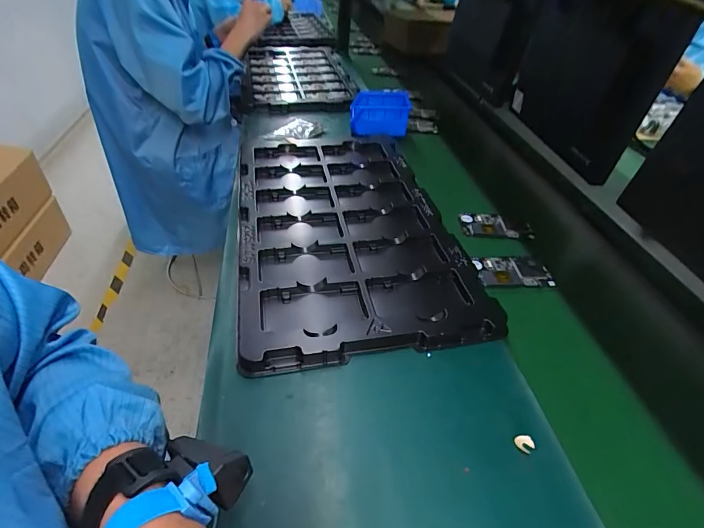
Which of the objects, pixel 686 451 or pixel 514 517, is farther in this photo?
pixel 686 451

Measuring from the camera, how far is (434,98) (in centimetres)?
109.1

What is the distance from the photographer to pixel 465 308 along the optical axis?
495 millimetres

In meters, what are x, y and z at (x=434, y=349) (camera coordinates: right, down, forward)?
(0.101, 0.105, 0.470)

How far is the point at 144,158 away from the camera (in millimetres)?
1055

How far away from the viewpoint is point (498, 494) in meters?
0.35

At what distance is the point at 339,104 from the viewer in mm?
1017

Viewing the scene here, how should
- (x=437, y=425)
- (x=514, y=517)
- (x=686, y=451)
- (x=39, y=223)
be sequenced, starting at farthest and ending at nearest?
(x=39, y=223), (x=686, y=451), (x=437, y=425), (x=514, y=517)

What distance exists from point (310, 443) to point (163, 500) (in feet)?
0.55

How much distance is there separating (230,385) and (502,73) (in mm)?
1021

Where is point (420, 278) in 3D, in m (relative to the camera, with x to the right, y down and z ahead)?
(0.099, 0.021, 0.552)

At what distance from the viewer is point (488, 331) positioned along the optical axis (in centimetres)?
48.0

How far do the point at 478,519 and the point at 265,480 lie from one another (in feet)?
0.63

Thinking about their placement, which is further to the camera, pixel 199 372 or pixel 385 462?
pixel 199 372

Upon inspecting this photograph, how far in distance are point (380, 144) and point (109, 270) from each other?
128.7 cm

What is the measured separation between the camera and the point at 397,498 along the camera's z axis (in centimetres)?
34.8

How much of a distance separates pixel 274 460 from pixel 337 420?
0.07 m

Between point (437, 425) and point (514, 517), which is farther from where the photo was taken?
point (437, 425)

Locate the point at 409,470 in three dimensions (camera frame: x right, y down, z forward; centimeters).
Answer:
(5.5, 19.7, 36.7)

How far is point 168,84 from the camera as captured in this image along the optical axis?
2.921 ft

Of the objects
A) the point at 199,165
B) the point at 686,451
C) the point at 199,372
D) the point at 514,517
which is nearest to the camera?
the point at 514,517

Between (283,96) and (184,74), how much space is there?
0.28 m

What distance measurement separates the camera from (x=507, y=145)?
0.95 meters
